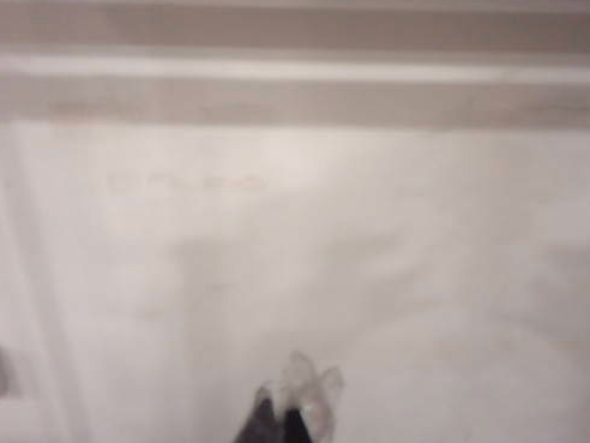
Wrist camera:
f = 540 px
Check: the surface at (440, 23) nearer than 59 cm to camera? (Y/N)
Y
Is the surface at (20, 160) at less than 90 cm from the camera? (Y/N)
Y
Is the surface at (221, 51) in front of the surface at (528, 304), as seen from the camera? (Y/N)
Y
